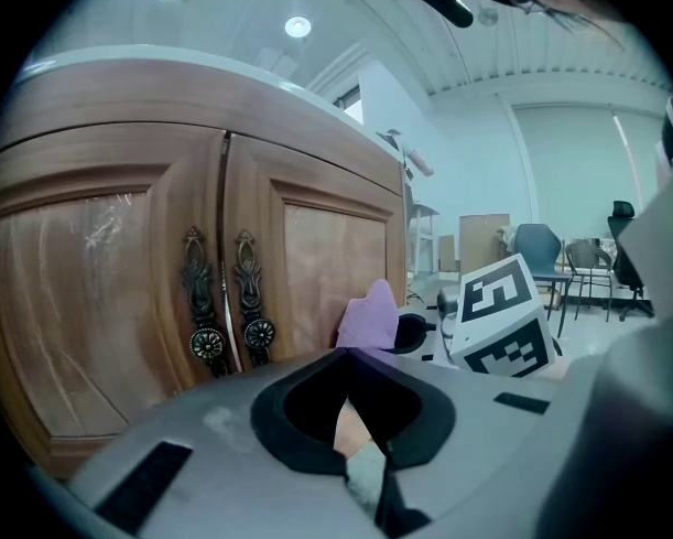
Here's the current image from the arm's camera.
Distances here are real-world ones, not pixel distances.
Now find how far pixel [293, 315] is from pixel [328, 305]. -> 4.5 cm.
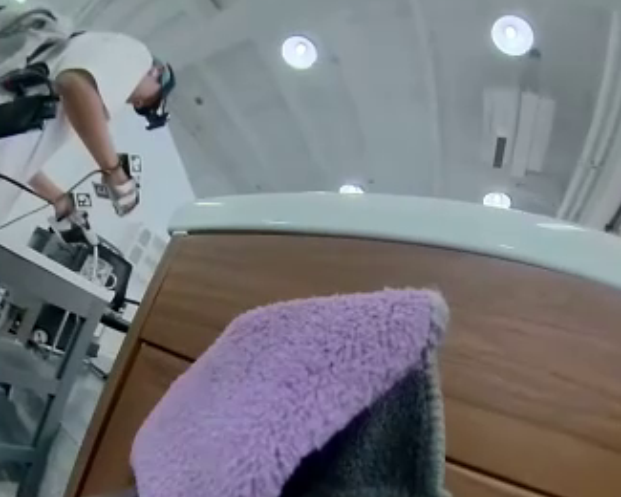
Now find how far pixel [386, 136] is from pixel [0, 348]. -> 623.6 cm.
